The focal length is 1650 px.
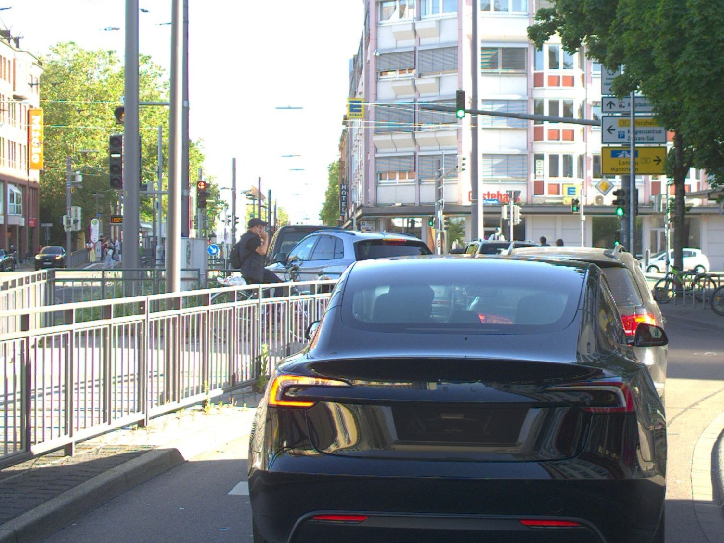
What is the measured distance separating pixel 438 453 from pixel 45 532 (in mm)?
2455

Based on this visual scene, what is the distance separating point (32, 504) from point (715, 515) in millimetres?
3771

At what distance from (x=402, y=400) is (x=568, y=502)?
771 millimetres

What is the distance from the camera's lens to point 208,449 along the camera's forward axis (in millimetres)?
11445

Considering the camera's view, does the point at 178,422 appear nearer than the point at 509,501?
No

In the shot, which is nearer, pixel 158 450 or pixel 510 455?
pixel 510 455

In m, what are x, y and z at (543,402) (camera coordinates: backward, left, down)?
(-6.62, -0.73, 0.52)

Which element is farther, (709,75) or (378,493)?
(709,75)

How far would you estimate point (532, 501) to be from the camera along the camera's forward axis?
21.5 feet

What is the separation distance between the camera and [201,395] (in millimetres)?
12699

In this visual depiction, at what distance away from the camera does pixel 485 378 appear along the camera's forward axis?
6.63 meters

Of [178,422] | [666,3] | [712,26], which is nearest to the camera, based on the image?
[178,422]

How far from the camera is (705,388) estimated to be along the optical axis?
55.5 ft

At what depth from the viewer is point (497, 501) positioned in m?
6.55

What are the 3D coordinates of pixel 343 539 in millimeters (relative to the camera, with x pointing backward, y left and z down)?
(-6656, 74, 1076)

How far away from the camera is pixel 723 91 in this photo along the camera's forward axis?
28564mm

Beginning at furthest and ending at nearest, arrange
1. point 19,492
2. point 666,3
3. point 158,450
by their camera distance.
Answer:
1. point 666,3
2. point 158,450
3. point 19,492

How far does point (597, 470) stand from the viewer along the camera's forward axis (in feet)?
22.2

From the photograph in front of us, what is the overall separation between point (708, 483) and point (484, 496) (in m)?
4.28

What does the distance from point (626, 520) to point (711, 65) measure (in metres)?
22.1

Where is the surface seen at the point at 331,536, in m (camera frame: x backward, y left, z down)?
(-6.67, 0.12, 1.07)

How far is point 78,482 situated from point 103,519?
67 cm

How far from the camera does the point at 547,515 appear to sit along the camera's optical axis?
21.8ft
